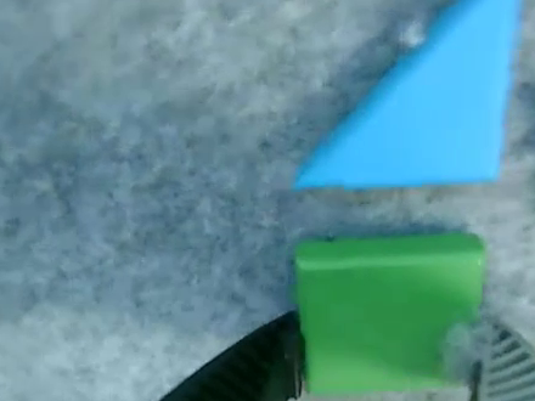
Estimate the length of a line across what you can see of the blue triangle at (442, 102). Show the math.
True span ≈ 2.2 cm
Edges: (399, 63), (500, 155)
Span in pixels = √((500 - 399)² + (155 - 63)²) = 137 px
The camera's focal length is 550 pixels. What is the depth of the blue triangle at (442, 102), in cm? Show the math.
Distance from the camera = focal length × true span / span in pixels = 550 × 2.2 / 137 = 8.8 cm
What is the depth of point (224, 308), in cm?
11.7
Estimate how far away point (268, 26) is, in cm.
8.7
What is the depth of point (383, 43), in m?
0.09
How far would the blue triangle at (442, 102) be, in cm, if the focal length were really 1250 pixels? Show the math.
Distance from the camera = focal length × true span / span in pixels = 1250 × 2.2 / 137 = 20.1 cm
